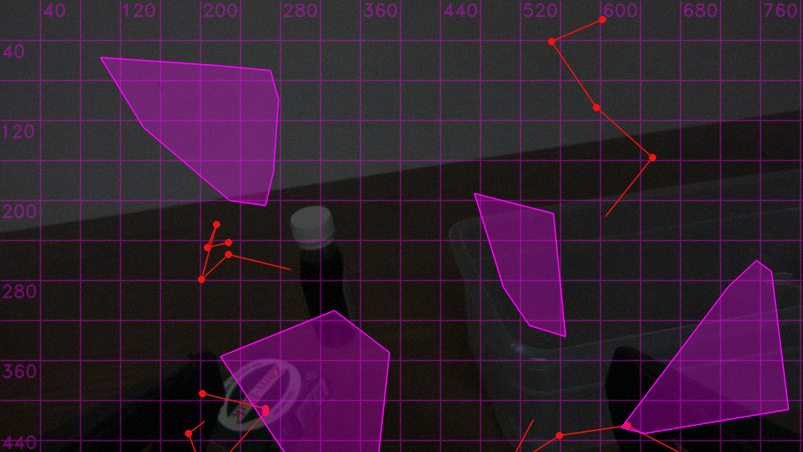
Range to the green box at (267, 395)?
About 0.277 m.
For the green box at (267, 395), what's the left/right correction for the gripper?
0.093 m to the left.
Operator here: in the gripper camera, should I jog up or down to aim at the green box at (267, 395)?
Down.
